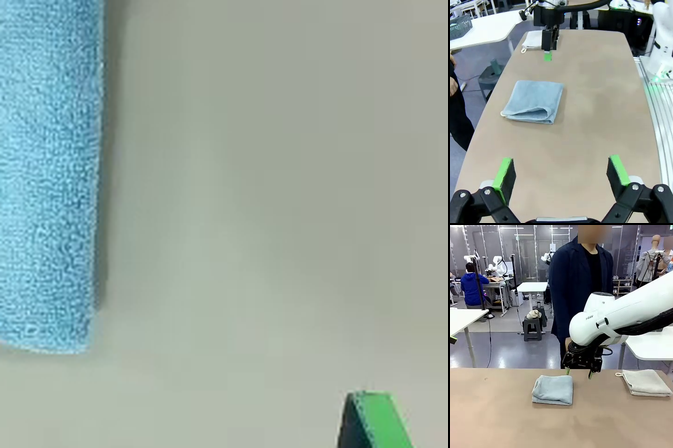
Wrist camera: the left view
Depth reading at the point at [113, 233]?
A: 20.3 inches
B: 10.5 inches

B

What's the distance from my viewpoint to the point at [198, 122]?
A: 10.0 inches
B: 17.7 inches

A

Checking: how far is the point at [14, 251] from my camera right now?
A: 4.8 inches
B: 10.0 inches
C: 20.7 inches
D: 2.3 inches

B

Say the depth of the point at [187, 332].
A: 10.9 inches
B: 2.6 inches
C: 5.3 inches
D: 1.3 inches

A

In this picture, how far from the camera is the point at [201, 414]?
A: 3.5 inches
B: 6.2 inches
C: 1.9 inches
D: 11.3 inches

D

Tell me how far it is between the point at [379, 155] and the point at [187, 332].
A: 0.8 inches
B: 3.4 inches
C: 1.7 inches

B

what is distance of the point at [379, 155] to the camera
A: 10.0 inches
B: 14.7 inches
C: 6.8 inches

A

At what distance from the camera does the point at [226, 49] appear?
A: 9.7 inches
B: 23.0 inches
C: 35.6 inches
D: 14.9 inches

A

